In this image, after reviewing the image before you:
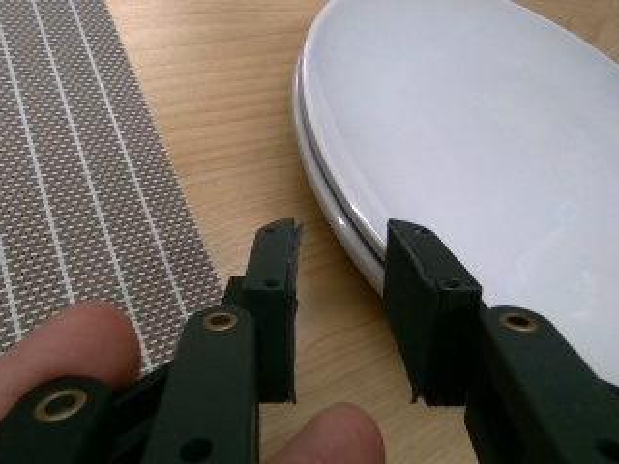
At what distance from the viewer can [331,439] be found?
0.189 ft

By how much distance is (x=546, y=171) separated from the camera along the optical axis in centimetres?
18.5

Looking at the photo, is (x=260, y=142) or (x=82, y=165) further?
(x=260, y=142)

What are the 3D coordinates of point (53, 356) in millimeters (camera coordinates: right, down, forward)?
(-36, 18, 59)

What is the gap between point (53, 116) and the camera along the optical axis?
13.6cm

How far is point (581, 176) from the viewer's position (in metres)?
0.189

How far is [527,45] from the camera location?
216 millimetres

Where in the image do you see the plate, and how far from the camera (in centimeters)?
(515, 165), 18.2 centimeters

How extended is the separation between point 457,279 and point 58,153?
0.404 ft

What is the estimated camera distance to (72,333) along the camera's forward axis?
62 mm

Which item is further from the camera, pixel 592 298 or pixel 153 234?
pixel 592 298

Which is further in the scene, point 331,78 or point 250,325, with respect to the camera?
point 331,78

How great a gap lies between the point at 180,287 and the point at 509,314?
8.7 centimetres

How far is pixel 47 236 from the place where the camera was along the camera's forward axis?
11.6 centimetres

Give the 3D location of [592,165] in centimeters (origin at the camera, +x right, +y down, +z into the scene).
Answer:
(13.2, -3.1, 19.5)

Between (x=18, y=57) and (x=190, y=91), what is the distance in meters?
0.058

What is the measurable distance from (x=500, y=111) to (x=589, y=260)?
0.252 feet

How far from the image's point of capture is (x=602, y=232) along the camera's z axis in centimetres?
17.5
